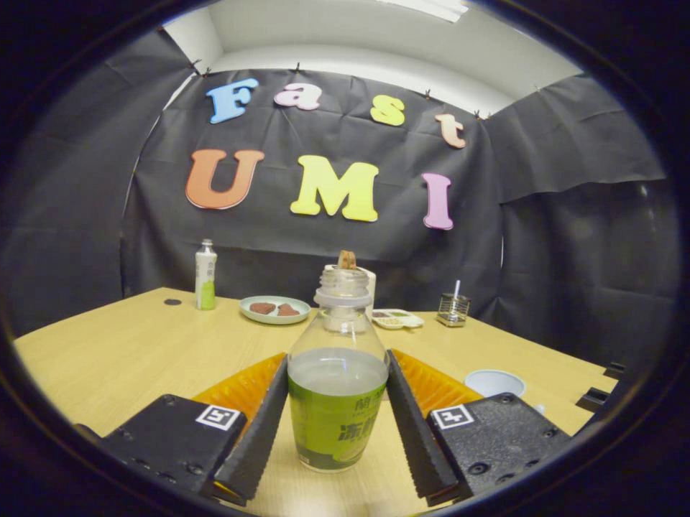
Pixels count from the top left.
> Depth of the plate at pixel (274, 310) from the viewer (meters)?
0.622 meters
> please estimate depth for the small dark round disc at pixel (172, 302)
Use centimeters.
51.7 centimeters
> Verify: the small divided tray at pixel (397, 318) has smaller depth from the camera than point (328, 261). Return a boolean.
true
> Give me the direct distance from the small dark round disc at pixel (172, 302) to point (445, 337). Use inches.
30.0 inches
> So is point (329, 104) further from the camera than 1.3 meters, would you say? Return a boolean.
false
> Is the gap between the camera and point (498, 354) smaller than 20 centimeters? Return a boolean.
false
